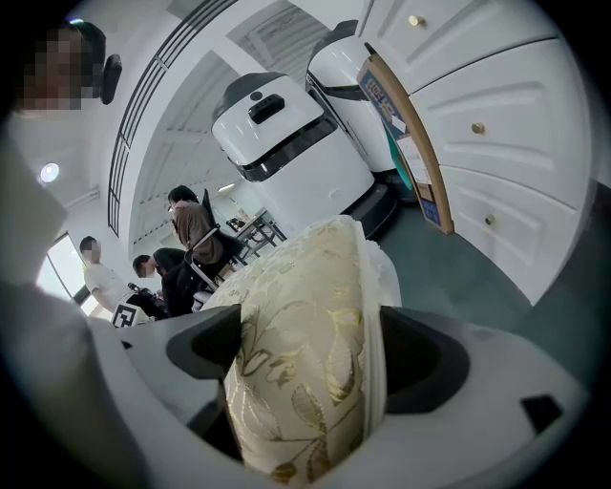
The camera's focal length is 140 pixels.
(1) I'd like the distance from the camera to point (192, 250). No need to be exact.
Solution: The distance from the camera to point (192, 250) is 0.84 m.
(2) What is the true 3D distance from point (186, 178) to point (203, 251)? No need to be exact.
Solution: The distance separating point (186, 178) and point (203, 251) is roughly 3.99 m.
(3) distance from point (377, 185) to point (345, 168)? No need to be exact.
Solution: The straight-line distance between point (377, 185) and point (345, 168) is 0.24 m.
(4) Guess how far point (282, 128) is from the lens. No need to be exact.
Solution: The camera sees point (282, 128) at a depth of 0.54 m.
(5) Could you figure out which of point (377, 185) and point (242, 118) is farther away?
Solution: Between point (377, 185) and point (242, 118), the one lying at greater depth is point (377, 185).
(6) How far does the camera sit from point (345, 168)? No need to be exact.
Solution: The distance from the camera to point (345, 168) is 0.64 m.
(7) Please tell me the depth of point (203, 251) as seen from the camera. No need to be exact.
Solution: The image puts point (203, 251) at a depth of 0.93 m.
